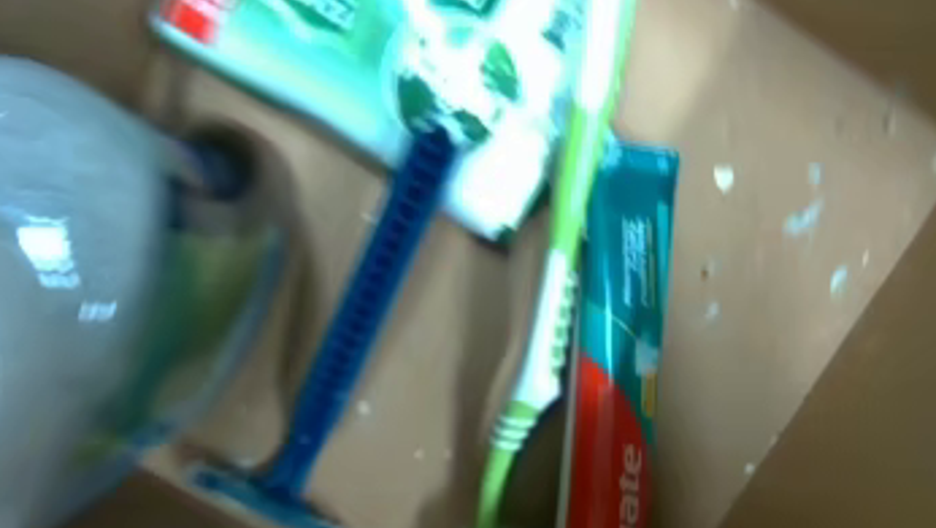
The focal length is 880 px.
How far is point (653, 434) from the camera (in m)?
0.233
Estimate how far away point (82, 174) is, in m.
0.117
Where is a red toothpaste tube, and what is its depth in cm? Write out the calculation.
Location: (623, 272)
Opposite edges: (569, 431), (652, 438)
Size in pixels = √((652 − 569)² + (438 − 431)²) = 83 px
Real size ≈ 2.0 cm
Depth = focal length × real size / size in pixels = 880 × 2.0 / 83 = 21.2 cm
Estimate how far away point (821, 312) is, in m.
0.229
